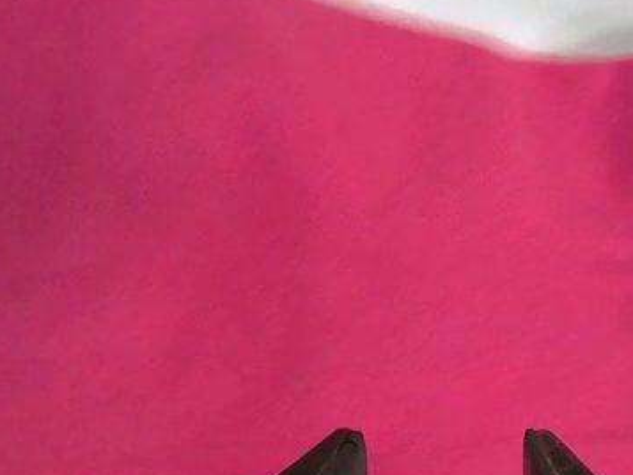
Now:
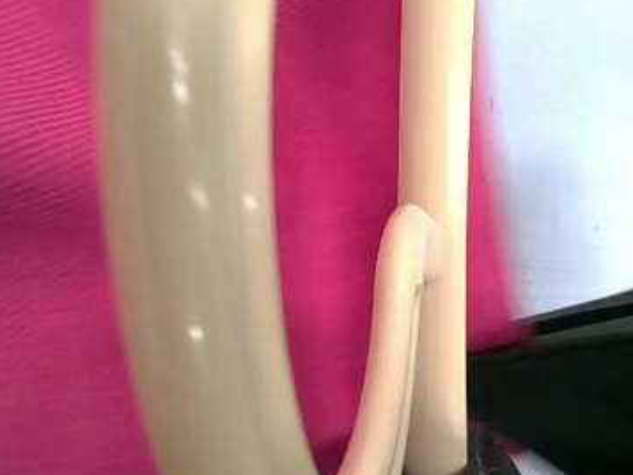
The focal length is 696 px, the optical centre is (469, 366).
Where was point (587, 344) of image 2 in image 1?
moved
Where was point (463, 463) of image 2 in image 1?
moved
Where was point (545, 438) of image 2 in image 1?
moved
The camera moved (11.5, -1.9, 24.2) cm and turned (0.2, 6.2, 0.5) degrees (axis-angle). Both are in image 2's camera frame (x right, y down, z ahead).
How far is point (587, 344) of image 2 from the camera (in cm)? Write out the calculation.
Match in image 1: it moved, so can't triangulate
Depth ≈ 15.2 cm
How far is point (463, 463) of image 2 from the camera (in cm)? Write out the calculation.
Match in image 1: it moved, so can't triangulate
Depth ≈ 11.8 cm
